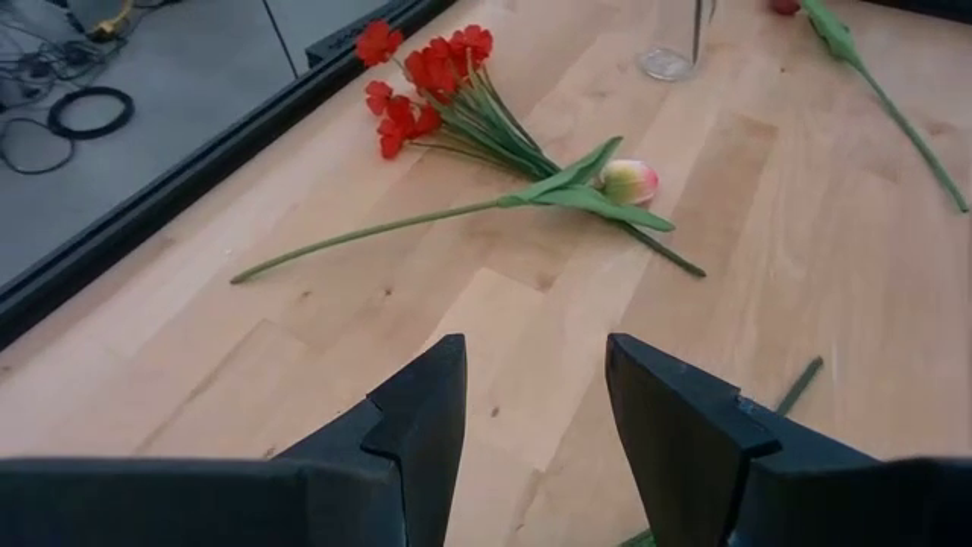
* **the pale pink tulip bud physical width:** 4.2 centimeters.
* **depth reading for the pale pink tulip bud:** 33.2 centimeters.
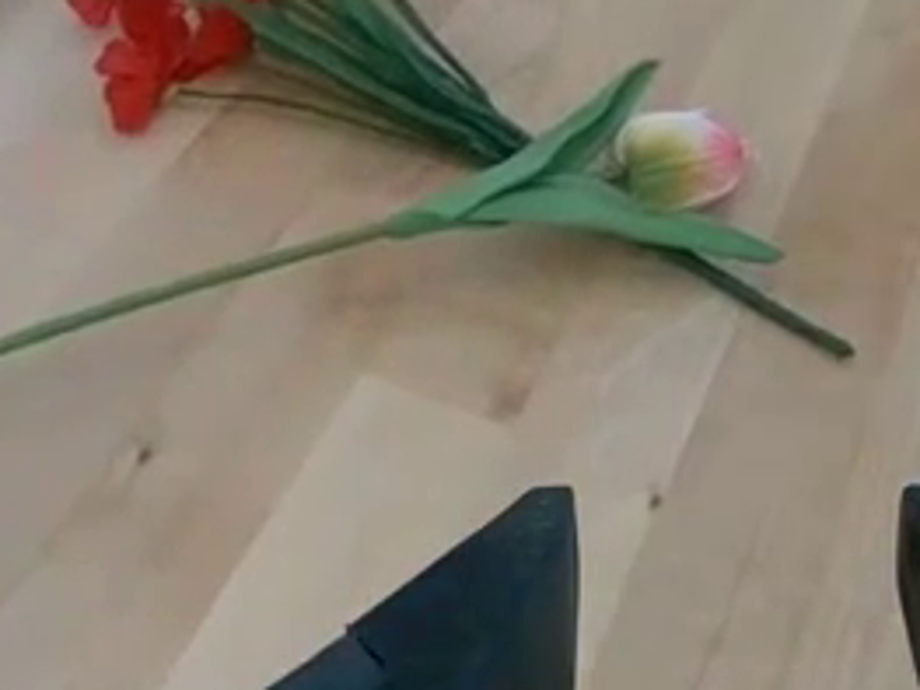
* **the pink tulip physical width:** 4.2 centimeters.
* **depth reading for the pink tulip:** 35.1 centimeters.
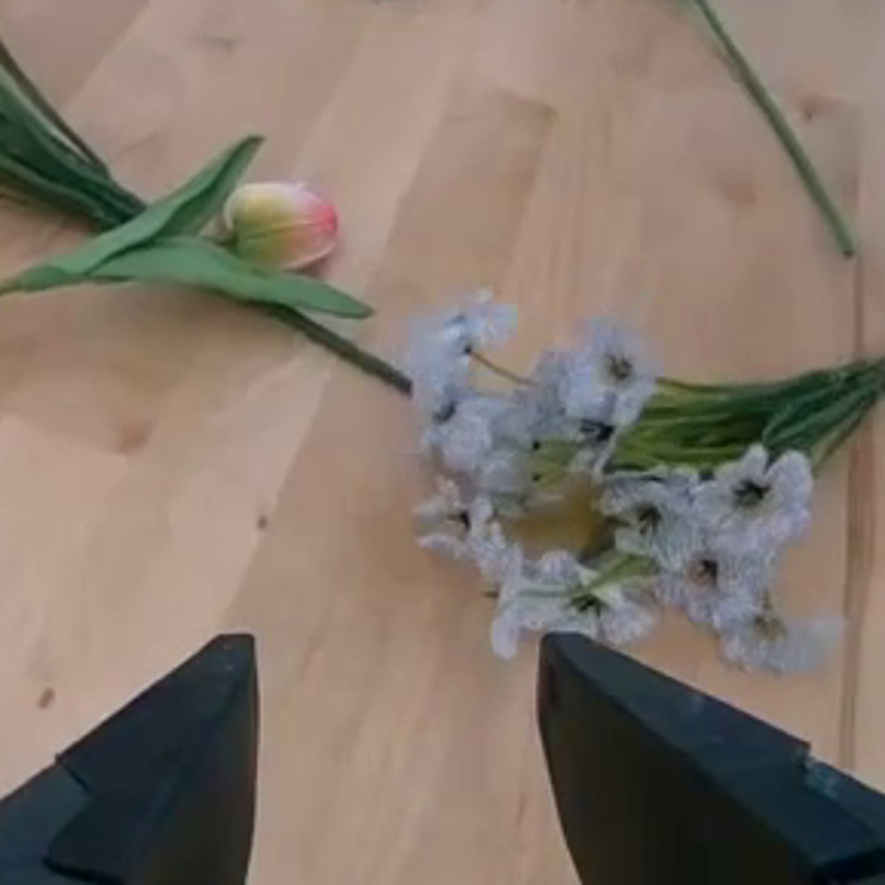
* **the pink tulip bud physical width:** 3.0 centimeters.
* **depth reading for the pink tulip bud:** 34.5 centimeters.
